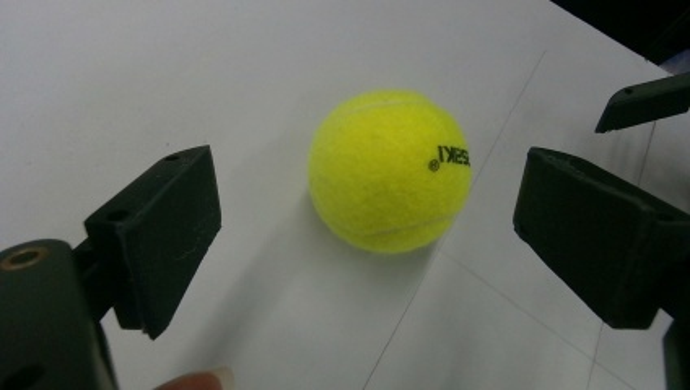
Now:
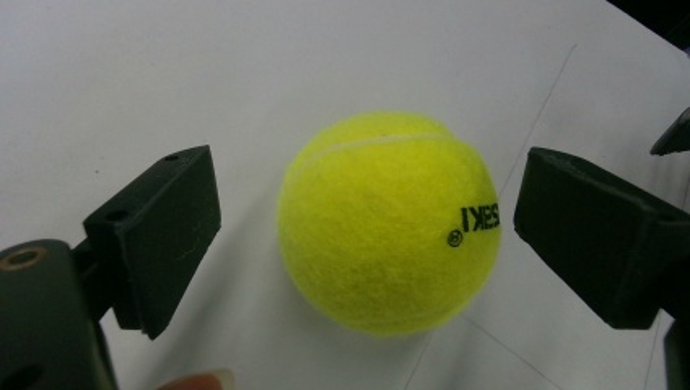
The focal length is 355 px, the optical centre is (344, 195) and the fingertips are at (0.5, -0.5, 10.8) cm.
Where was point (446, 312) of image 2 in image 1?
[432, 225]
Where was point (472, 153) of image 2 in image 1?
[448, 114]
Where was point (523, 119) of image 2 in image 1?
[501, 109]
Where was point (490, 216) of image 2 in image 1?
[460, 156]
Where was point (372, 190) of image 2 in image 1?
[377, 133]
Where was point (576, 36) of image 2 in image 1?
[547, 44]
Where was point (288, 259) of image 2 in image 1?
[318, 189]
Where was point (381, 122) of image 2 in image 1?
[382, 94]
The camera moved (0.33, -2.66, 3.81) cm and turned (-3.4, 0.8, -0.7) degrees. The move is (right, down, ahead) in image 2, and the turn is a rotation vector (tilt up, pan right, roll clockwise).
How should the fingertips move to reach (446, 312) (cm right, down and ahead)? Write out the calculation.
Same point in image 1: (432, 225)
Lens distortion: small
Corrected for the turn = (432, 225) rotated by (3.4, -0.8, 0.7) degrees = (426, 205)
Parallax in y = 205 - 312 = -107 px
Pixels from centre = 205 - 195 = 10 px
Depth = (focal length · move down - pixels from centre · move ahead) / parallax = (355 · (-2.66) - 10 · 3.81) / (-107) = (-944.3 - 38.1) / (-107) = -982.4 / (-107) = 9.2 cm
Right of the camera = (x - centre x) · depth / focal length = (446 - 344) · 9.2 / 355 = 2.6 cm
Down from the camera = (y - centre y) · depth / focal length = (312 - 195) · 9.2 / 355 = 3.0 cm
Offset = (right, down, depth) - fingertips = (2.6, 3.0, 9.2) - (0.5, -0.5, 10.8) = (2.1, 3.5, -1.6) cm
Would closing now pinch that exact spot? no
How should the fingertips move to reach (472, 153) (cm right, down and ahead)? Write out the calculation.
Same point in image 1: (448, 114)
Lens distortion: small
Corrected for the turn = (448, 114) rotated by (3.4, -0.8, 0.7) degrees = (445, 93)
Parallax in y = 93 - 153 = -60 px
Pixels from centre = 93 - 195 = -102 px
Depth = (focal length · move down - pixels from centre · move ahead) / parallax = (355 · (-2.66) - (-102) · 3.81) / (-60) = (-944.3 - (-388.62)) / (-60) = -555.68 / (-60) = 9.3 cm
Right of the camera = (x - centre x) · depth / focal length = (472 - 344) · 9.3 / 355 = 3.4 cm
Down from the camera = (y - centre y) · depth / focal length = (153 - 195) · 9.3 / 355 = -1.1 cm
Offset = (right, down, depth) - fingertips = (3.4, -1.1, 9.3) - (0.5, -0.5, 10.8) = (2.9, -0.6, -1.5) cm
Would closing now pinch that exact spot? maybe
